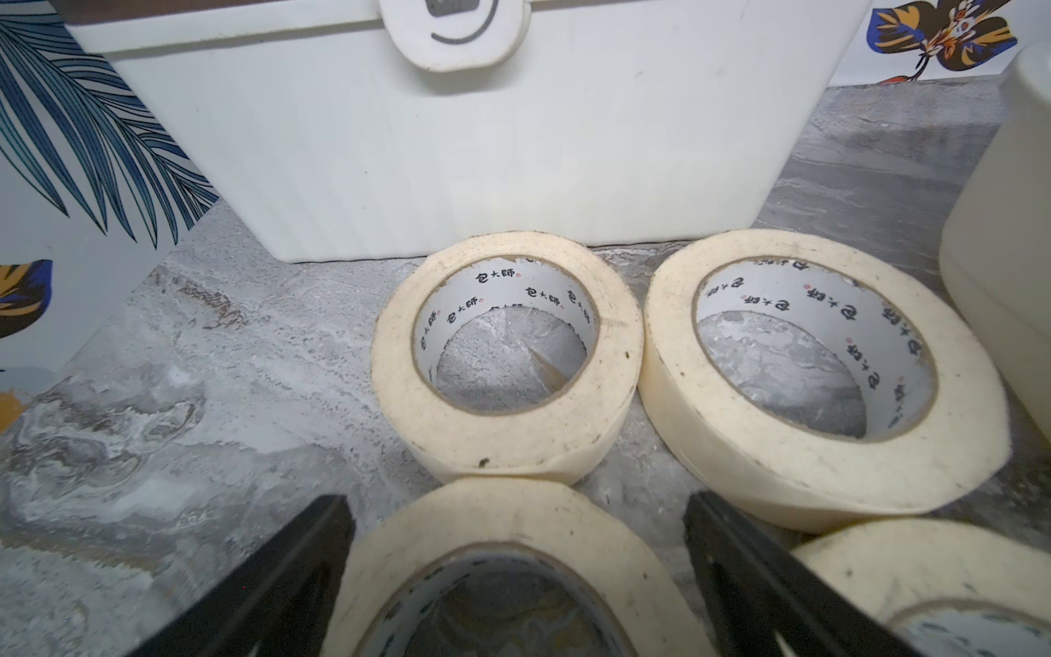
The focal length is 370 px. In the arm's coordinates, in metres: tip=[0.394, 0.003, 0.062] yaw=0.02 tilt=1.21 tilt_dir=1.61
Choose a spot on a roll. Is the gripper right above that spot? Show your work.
Roll: at (510, 547)
Going straight down, the gripper lands at: (522, 534)
Gap right in the image: about -0.003 m
Gap up in the image: about -0.003 m
Image right, in the arm's axes = (cos(yaw), sin(yaw)) = (cos(0.02), sin(0.02)) = (1.000, 0.020)
Image up, in the arm's axes = (-sin(yaw), cos(yaw)) = (-0.020, 1.000)
Move = gap right * image right + gap up * image up = -0.003 * (1.000, 0.020) + (-0.003) * (-0.020, 1.000) = (-0.003, -0.003) m
New position = tip + move = (0.394, 0.003) + (-0.003, -0.003) = (0.391, 0.000) m
Length of the move = sqrt((-0.003)^2 + (-0.003)^2) = 0.004 m
Lined up (within 0.02 m)? 0.004 < 0.02, so yes
